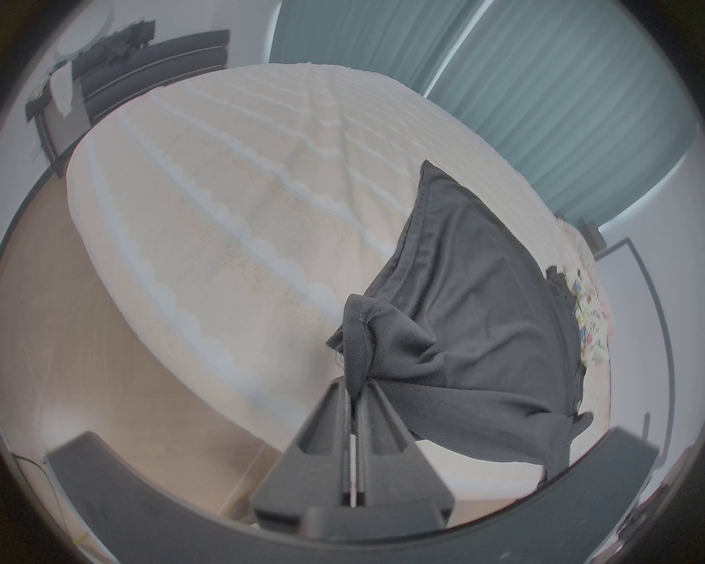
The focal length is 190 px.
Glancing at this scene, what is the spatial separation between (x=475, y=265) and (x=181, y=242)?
299 mm

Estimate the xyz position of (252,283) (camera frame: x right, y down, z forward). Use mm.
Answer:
(-70, 1, 126)

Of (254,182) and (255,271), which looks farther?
(254,182)

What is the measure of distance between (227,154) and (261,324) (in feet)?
0.624

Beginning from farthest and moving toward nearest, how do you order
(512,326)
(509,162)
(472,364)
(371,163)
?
(509,162) > (371,163) > (512,326) > (472,364)

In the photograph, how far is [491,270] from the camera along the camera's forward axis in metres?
0.221

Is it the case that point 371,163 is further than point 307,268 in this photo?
Yes

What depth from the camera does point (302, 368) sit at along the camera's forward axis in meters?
0.116

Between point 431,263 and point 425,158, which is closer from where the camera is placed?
point 431,263

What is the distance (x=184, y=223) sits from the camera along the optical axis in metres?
0.121

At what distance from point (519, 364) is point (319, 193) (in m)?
0.306

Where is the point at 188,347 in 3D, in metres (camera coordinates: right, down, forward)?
(-0.108, 0.043, 0.098)

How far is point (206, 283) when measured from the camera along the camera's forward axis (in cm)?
11.4

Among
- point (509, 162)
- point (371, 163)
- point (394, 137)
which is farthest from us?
point (509, 162)

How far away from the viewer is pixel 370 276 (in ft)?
0.520

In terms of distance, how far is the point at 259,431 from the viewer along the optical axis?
3.73 inches

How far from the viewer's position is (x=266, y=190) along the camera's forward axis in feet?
0.525

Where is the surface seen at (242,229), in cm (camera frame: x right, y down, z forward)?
(-8.7, -4.2, 13.8)

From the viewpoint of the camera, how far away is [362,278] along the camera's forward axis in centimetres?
15.6

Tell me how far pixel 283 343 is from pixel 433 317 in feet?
0.405

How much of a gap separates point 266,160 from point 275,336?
0.184 m

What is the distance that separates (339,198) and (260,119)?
0.638ft

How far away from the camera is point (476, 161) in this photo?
18.15 inches
